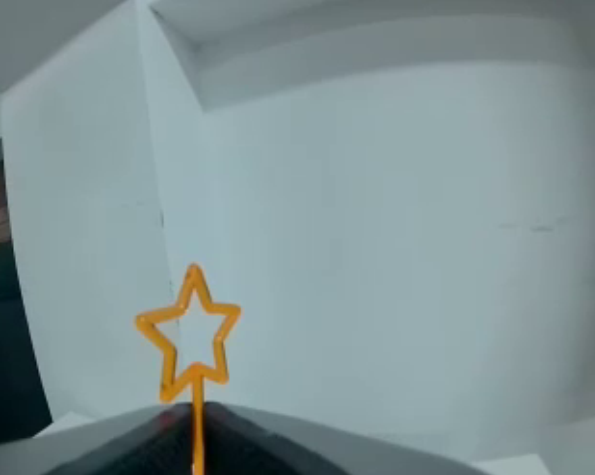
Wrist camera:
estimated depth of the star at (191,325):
15.3 in
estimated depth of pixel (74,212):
14.5 in
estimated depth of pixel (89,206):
14.3 in
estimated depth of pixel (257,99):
19.5 in
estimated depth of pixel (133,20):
13.2 in
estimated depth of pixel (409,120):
18.6 in
